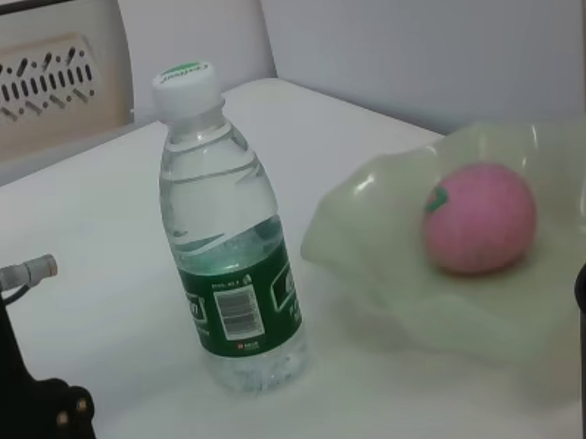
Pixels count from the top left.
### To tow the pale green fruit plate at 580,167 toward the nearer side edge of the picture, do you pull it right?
Yes

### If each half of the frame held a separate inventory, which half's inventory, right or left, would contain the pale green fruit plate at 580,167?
Right

